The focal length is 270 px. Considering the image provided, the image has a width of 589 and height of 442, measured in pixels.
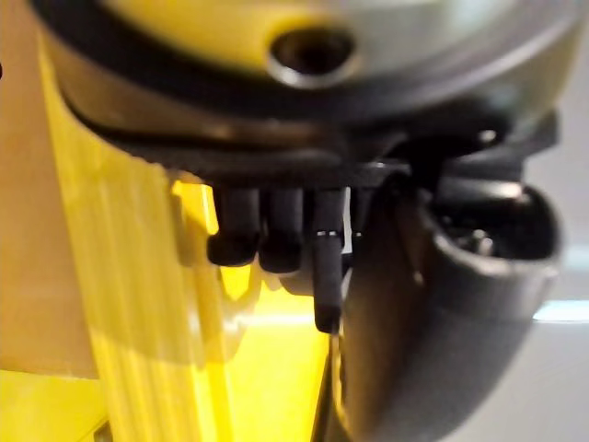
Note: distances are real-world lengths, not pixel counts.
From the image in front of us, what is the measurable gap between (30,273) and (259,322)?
0.116 m

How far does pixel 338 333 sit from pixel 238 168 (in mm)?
81

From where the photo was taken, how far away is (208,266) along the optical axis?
0.103 metres

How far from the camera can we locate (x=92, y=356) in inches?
5.62

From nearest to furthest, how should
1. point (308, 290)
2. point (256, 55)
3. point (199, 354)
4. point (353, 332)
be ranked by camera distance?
point (256, 55)
point (353, 332)
point (199, 354)
point (308, 290)

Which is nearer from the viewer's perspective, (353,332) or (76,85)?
(76,85)

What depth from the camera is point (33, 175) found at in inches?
4.72

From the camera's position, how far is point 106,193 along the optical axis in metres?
0.093

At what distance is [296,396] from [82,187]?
0.202m

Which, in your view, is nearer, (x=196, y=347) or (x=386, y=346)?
(x=386, y=346)

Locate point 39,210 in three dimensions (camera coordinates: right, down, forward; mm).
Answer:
(-122, -12, 125)

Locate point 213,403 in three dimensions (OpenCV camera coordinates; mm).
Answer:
(-39, 69, 115)

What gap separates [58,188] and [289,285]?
0.113 m

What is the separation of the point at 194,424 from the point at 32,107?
143 mm

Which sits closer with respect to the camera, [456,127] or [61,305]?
[456,127]

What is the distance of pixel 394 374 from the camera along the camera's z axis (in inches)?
2.37

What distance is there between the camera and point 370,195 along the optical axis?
96mm

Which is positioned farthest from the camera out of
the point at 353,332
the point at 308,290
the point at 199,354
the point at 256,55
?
the point at 308,290

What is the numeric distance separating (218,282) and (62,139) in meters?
0.068

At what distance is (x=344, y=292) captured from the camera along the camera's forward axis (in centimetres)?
11.5

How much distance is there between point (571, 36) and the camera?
0.040 metres

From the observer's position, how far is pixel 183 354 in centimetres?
10.1

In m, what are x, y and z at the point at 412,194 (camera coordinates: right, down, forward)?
(0.021, -0.008, 0.054)
